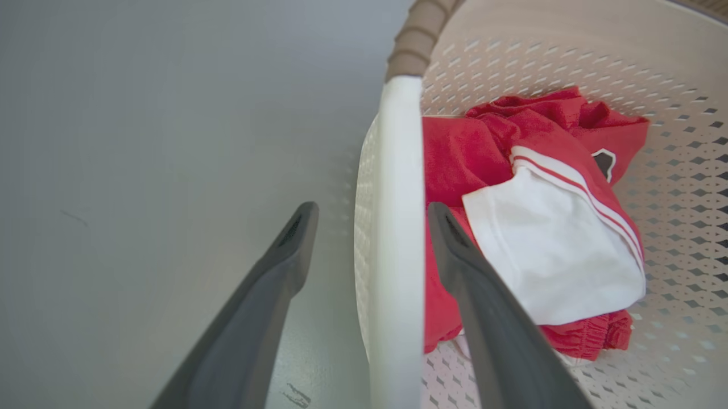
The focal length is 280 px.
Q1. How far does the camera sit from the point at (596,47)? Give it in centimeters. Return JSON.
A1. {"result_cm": 14.2}

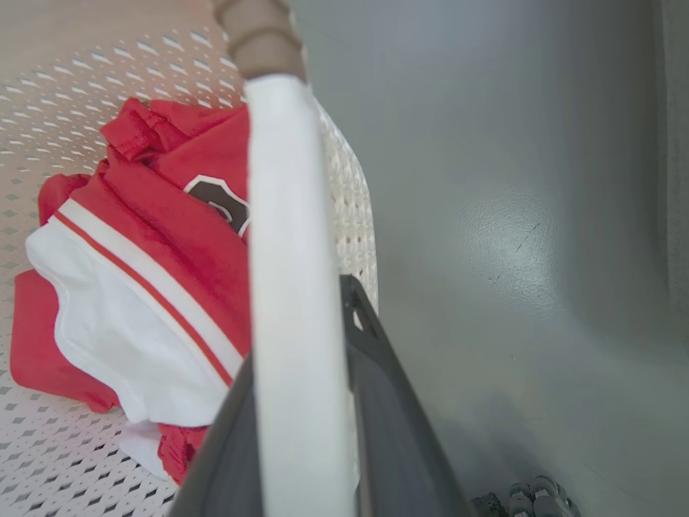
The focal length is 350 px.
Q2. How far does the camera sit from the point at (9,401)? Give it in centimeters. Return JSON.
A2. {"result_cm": 18.6}

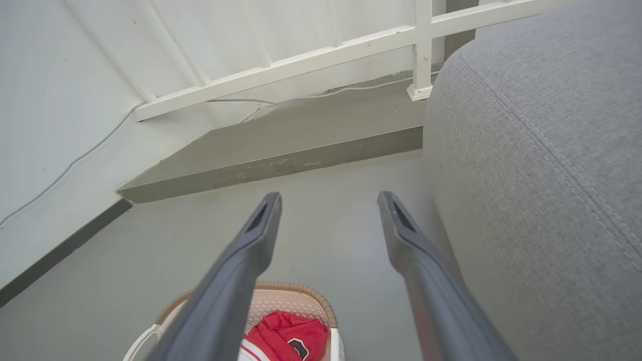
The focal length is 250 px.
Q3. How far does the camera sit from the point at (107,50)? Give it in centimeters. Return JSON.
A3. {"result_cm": 62.0}

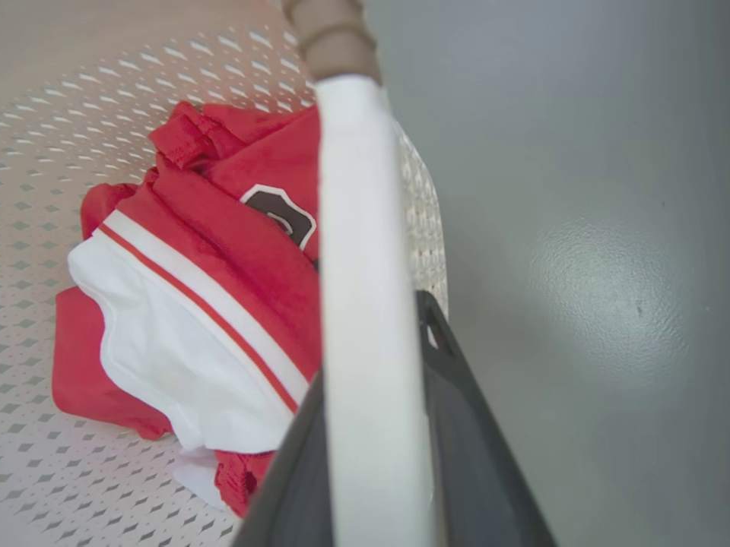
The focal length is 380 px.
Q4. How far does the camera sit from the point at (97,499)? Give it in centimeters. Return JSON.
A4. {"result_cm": 19.2}

